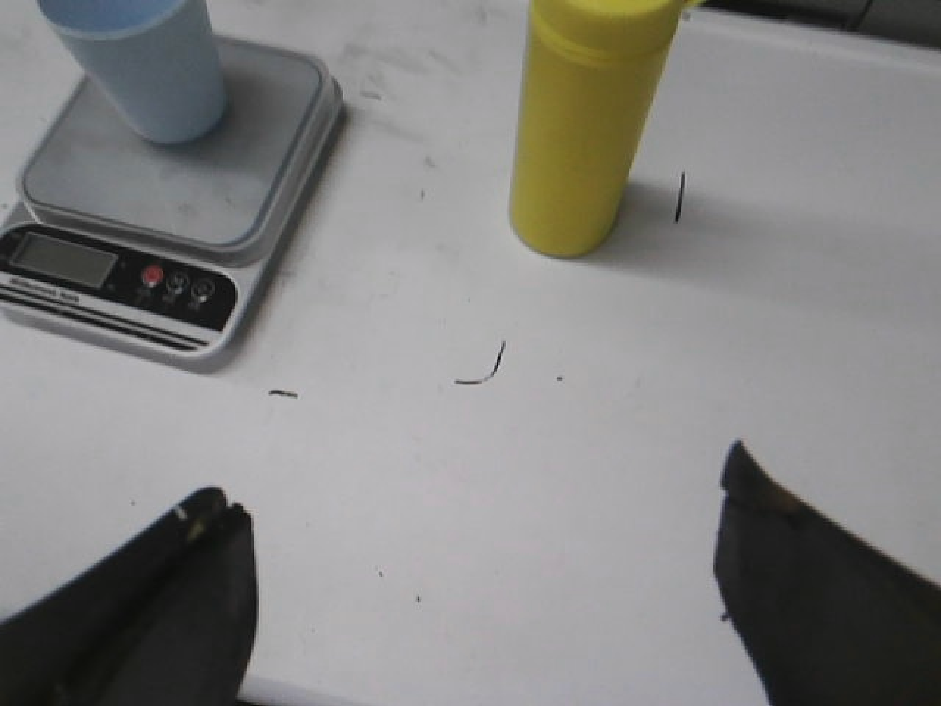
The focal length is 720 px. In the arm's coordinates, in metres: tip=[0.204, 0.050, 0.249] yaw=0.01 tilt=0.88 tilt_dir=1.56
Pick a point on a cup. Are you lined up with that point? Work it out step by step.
Cup: pixel (149, 52)
Where the gripper would land if it went straight down: (477, 677)
Gap right in the image ≈ -0.147 m
Gap up in the image ≈ 0.255 m
Image right, in the arm's axes = (cos(yaw), sin(yaw)) = (cos(0.01), sin(0.01)) = (1.000, 0.010)
Image up, in the arm's axes = (-sin(yaw), cos(yaw)) = (-0.010, 1.000)
Move = gap right × image right + gap up × image up = -0.147 × (1.000, 0.010) + 0.255 × (-0.010, 1.000) = (-0.150, 0.254) m
New position = tip + move = (0.204, 0.050) + (-0.150, 0.254) = (0.054, 0.304) m
Length of the move = √((-0.150)² + 0.254²) = 0.295 m
Lined up (within 0.02 m)? 0.295 ≥ 0.02, so no
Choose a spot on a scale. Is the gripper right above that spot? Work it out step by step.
Scale: pixel (141, 246)
Where the gripper would land if it went straight down: (477, 677)
Gap right in the image ≈ -0.179 m
Gap up in the image ≈ 0.214 m
Image right, in the arm's axes = (cos(yaw), sin(yaw)) = (cos(0.01), sin(0.01)) = (1.000, 0.010)
Image up, in the arm's axes = (-sin(yaw), cos(yaw)) = (-0.010, 1.000)
Move = gap right × image right + gap up × image up = -0.179 × (1.000, 0.010) + 0.214 × (-0.010, 1.000) = (-0.181, 0.212) m
New position = tip + move = (0.204, 0.050) + (-0.181, 0.212) = (0.023, 0.262) m
Length of the move = √((-0.181)² + 0.212²) = 0.279 m
Lined up (within 0.02 m)? 0.279 ≥ 0.02, so no
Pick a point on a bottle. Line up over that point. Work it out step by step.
Bottle: pixel (596, 52)
Where the gripper would land if it went straight down: (477, 677)
Gap right in the image ≈ 0.050 m
Gap up in the image ≈ 0.208 m
Image right, in the arm's axes = (cos(yaw), sin(yaw)) = (cos(0.01), sin(0.01)) = (1.000, 0.010)
Image up, in the arm's axes = (-sin(yaw), cos(yaw)) = (-0.010, 1.000)
Move = gap right × image right + gap up × image up = 0.050 × (1.000, 0.010) + 0.208 × (-0.010, 1.000) = (0.048, 0.208) m
New position = tip + move = (0.204, 0.050) + (0.048, 0.208) = (0.252, 0.258) m
Length of the move = √(0.048² + 0.208²) = 0.213 m
Already lined up (within 0.02 m)? 0.213 ≥ 0.02, so no
